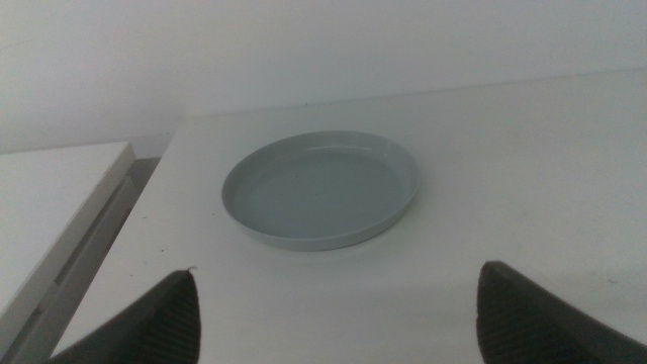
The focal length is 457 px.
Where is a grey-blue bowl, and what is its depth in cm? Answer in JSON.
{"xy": [321, 189], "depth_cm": 43.7}
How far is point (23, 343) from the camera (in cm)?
35.8
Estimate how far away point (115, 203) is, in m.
0.53
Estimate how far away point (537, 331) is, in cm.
8.9
